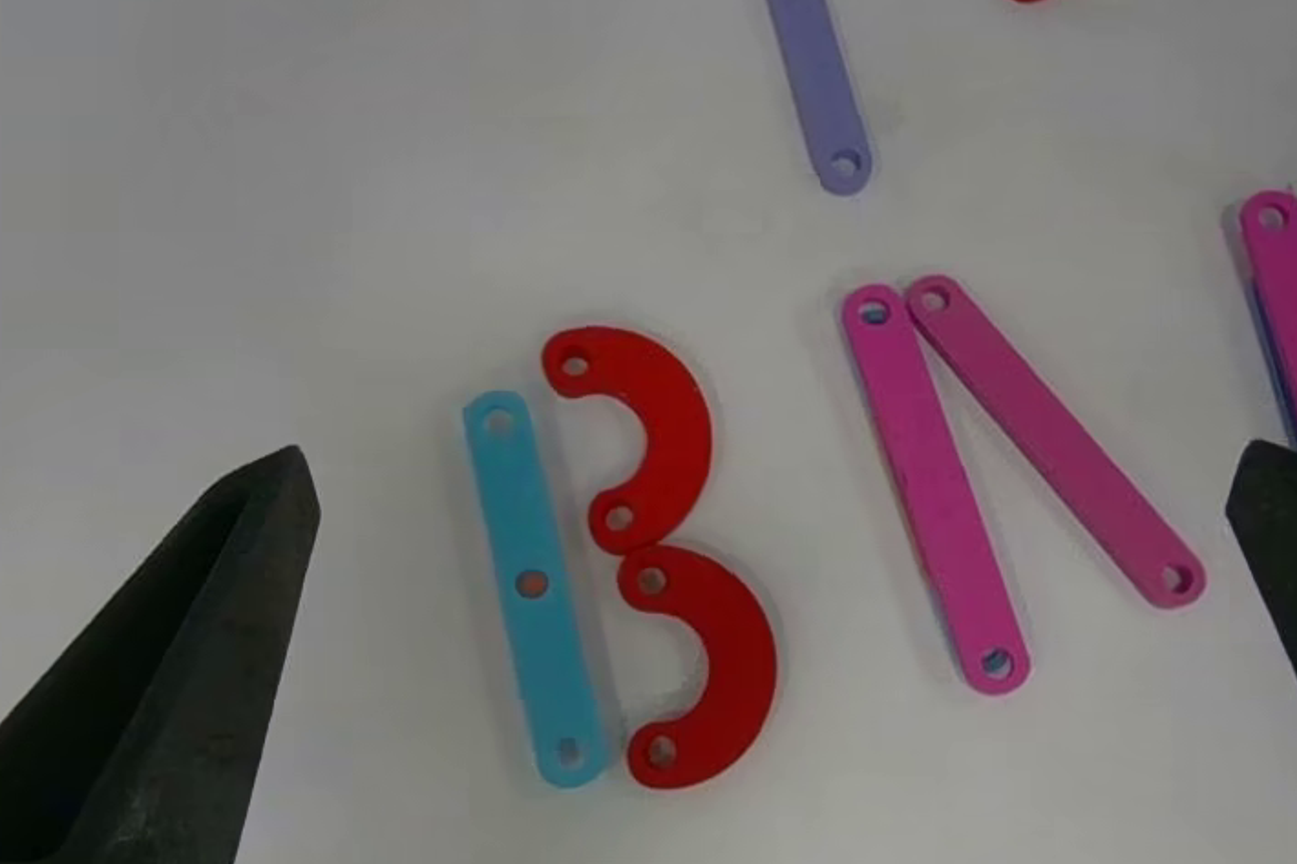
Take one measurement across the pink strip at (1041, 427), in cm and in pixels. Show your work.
True size: about 12.9 cm
Edges: (917, 282), (1189, 600)
Size in pixels = sqrt((1189 - 917)^2 + (600 - 282)^2) = 418 px
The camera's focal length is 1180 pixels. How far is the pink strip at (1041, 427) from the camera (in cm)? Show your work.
Distance = focal length * true size / size in pixels = 1180 * 12.9 / 418 = 36.4 cm
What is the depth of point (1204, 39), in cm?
39.5
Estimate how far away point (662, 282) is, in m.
0.376
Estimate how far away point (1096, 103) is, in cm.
38.9
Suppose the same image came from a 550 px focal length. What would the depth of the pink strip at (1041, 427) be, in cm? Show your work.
Distance = focal length * true size / size in pixels = 550 * 12.9 / 418 = 17.0 cm
